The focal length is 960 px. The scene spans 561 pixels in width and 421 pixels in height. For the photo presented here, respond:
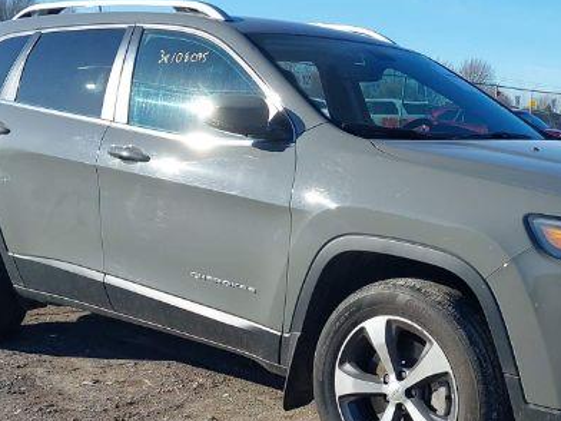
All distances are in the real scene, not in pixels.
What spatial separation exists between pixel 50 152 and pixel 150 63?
713 millimetres

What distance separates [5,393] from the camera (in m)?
4.77

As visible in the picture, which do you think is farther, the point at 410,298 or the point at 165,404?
the point at 165,404

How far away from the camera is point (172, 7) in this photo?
4865 millimetres

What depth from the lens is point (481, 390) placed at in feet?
10.6

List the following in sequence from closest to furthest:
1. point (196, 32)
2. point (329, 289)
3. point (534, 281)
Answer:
point (534, 281), point (329, 289), point (196, 32)

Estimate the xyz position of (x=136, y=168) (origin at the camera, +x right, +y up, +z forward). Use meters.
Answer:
(-0.65, 0.19, 4.49)

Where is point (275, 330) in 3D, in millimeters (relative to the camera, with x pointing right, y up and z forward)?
(-17, -480, 3891)

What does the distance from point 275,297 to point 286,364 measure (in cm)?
27

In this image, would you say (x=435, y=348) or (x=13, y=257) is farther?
(x=13, y=257)

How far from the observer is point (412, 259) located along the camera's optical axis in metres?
3.47

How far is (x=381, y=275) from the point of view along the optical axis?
12.3ft

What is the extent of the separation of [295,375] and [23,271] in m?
1.91

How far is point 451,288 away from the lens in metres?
3.45

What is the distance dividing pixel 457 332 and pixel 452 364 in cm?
12

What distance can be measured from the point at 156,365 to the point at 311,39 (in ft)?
6.29

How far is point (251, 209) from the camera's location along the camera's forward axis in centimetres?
397

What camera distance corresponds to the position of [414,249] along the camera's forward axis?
3422mm

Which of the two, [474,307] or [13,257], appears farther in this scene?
[13,257]

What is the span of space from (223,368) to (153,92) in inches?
59.6

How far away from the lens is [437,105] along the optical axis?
15.5 ft

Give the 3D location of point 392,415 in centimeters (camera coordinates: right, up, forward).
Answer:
(42, -76, 353)

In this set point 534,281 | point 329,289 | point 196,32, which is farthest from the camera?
point 196,32
